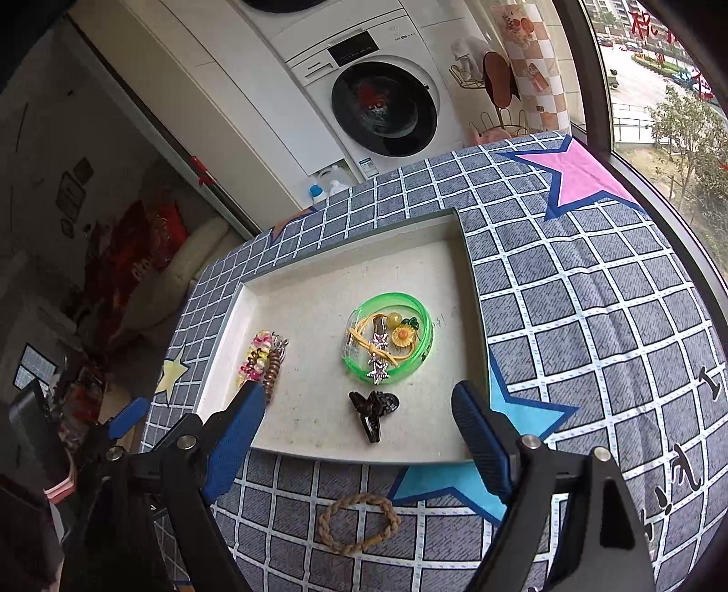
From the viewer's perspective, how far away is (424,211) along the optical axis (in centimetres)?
30.8

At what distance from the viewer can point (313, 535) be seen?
6.47 inches

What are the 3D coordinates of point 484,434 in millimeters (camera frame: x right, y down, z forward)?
(40, 39, 76)

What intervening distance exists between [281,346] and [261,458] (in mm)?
119

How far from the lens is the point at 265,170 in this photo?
1.06 m

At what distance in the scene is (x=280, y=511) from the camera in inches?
7.42

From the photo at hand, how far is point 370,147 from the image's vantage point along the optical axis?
3.943 ft

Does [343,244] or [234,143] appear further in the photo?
[234,143]

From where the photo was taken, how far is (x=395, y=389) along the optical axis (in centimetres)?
20.5

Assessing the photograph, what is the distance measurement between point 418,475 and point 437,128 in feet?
4.59

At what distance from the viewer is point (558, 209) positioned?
21.4 cm

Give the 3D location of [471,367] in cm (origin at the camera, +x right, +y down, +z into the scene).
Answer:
(8.1, 4.0, 18.4)

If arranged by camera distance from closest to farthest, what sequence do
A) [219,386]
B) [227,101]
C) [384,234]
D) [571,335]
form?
[571,335] → [384,234] → [219,386] → [227,101]

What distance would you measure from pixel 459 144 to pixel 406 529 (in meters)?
1.47

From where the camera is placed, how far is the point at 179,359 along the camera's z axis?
42.7 cm

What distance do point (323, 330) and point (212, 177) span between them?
43.76 inches

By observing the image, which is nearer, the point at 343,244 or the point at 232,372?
the point at 343,244

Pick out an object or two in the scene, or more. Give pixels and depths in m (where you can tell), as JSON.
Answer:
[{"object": "braided brown hair tie", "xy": [360, 524]}, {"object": "blue star", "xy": [523, 415], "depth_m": 0.149}, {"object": "green box", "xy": [387, 339], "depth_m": 0.222}, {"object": "tray", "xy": [473, 319]}, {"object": "pink star", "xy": [578, 178], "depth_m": 0.219}]
